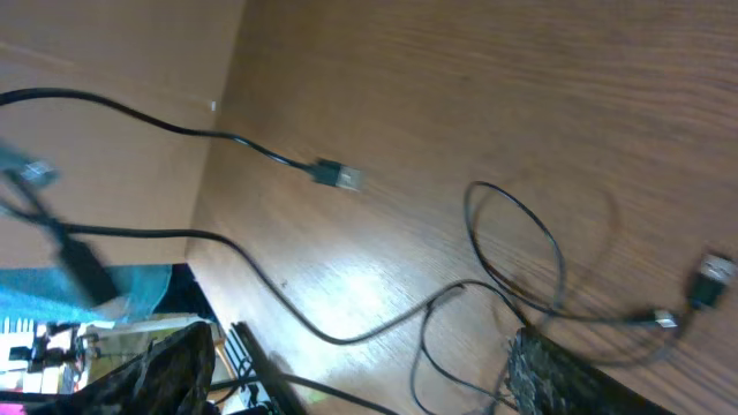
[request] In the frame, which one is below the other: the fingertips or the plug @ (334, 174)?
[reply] In the frame, the fingertips are below the plug @ (334, 174).
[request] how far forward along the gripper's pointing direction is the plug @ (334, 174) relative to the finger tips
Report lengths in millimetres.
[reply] About 408 millimetres, forward only.
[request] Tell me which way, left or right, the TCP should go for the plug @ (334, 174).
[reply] Pretty sure it's left.
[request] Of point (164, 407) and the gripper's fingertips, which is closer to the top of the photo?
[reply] The gripper's fingertips are closer to the top edge than point (164, 407).
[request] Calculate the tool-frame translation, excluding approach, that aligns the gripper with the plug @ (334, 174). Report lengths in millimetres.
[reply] Move 45 millimetres to the left and 101 millimetres down.
